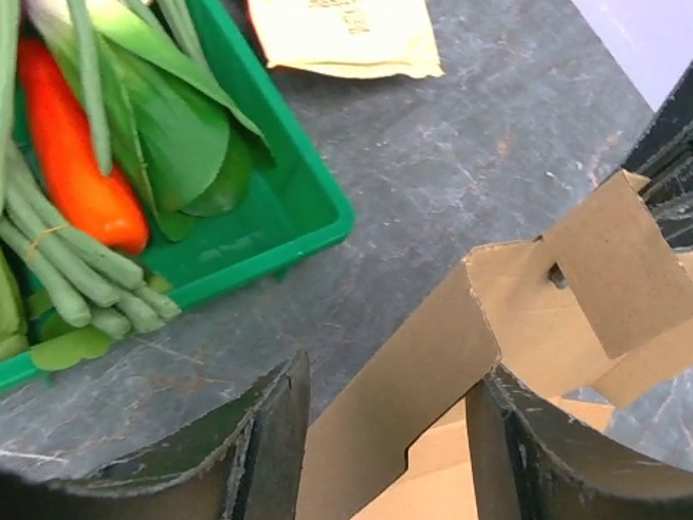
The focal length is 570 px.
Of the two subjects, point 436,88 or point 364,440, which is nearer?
point 364,440

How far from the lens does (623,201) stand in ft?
0.443

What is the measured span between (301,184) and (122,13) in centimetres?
14.8

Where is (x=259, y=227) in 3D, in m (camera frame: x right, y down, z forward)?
(-0.061, -0.022, 0.410)

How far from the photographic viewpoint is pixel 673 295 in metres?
0.124

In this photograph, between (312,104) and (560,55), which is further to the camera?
(560,55)

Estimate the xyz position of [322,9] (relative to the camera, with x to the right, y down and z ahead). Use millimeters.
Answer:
(-18, -194, 450)

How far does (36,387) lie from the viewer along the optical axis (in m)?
0.322

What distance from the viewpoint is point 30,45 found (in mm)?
384

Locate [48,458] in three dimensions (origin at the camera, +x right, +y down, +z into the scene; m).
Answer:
(-0.160, 0.107, 0.309)

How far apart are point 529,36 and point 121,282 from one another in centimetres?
54.7

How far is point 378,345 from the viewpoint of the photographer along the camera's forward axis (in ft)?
1.326

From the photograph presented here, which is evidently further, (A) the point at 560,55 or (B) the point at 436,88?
(A) the point at 560,55

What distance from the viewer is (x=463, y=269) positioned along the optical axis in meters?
0.136

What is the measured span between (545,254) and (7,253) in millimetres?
311

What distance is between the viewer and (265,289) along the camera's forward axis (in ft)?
1.292

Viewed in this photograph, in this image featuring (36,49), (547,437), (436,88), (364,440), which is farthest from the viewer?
(436,88)

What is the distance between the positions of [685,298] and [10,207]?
31.6cm

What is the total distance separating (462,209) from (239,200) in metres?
0.195

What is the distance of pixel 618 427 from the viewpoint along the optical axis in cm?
44.4

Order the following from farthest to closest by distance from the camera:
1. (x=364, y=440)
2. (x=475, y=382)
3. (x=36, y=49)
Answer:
1. (x=36, y=49)
2. (x=364, y=440)
3. (x=475, y=382)

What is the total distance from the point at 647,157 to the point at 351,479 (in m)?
0.125

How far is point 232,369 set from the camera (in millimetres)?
362
